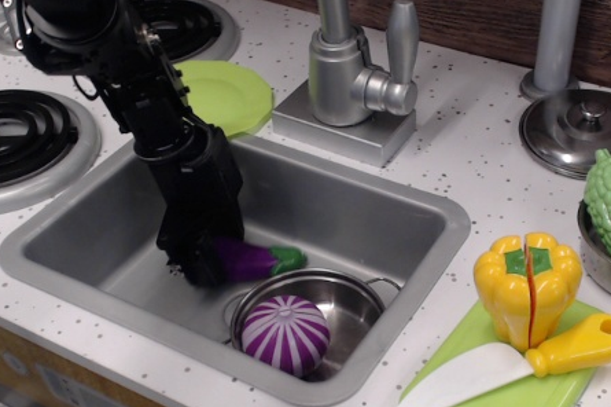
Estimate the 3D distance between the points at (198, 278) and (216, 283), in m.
0.015
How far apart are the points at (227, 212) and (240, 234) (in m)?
0.021
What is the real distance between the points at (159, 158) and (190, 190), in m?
0.031
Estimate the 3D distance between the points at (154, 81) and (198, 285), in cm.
14.5
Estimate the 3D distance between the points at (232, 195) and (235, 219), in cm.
5.9
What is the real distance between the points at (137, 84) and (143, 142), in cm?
3.5
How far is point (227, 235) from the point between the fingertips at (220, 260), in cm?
2.2
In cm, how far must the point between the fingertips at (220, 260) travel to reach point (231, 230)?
2.4
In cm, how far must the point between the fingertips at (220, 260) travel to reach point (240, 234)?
2.5
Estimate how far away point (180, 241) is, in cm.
54.0
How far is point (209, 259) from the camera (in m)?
0.551
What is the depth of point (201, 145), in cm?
51.2
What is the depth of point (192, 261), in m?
0.552
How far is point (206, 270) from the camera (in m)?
0.569
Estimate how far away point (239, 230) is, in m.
0.604
